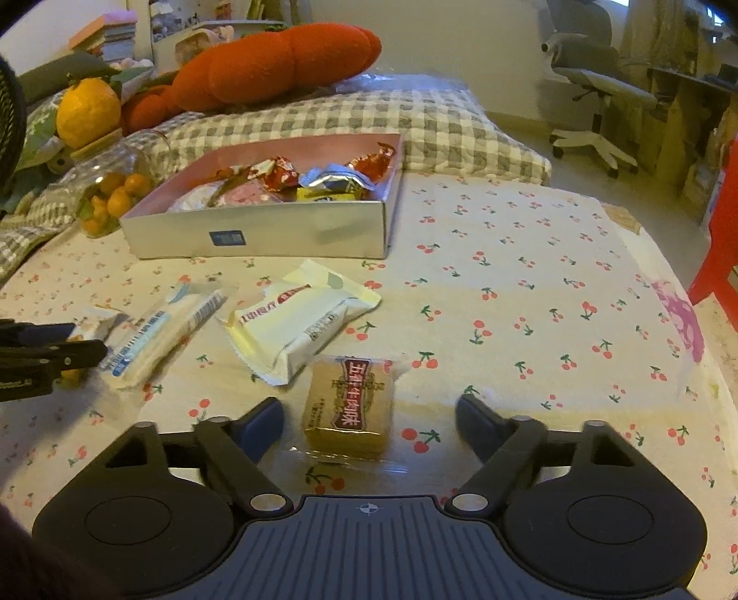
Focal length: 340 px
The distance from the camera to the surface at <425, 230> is 280 mm.
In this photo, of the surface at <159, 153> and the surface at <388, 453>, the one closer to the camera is the surface at <388, 453>.
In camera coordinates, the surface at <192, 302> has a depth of 206 mm.
